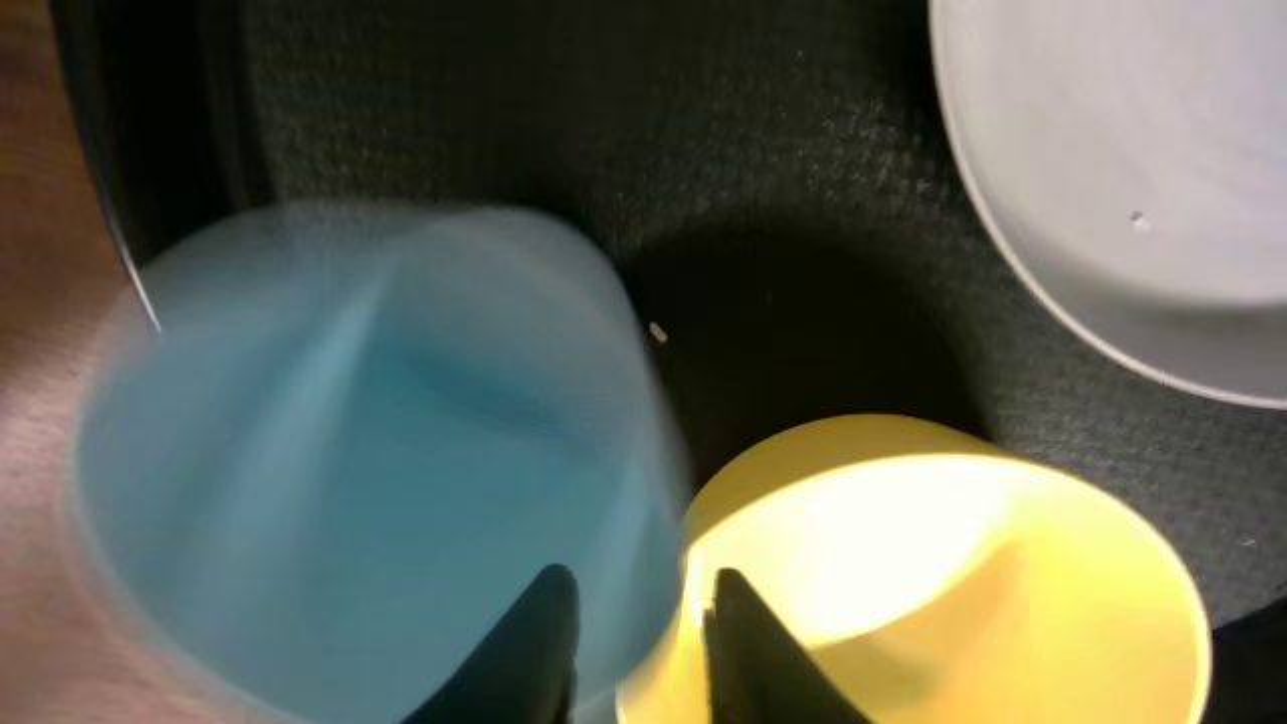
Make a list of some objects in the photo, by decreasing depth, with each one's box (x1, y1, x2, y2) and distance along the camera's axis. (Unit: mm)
- yellow cup: [617, 416, 1211, 724]; 175 mm
- black tray: [54, 0, 1287, 724]; 147 mm
- white plate: [933, 0, 1287, 408]; 140 mm

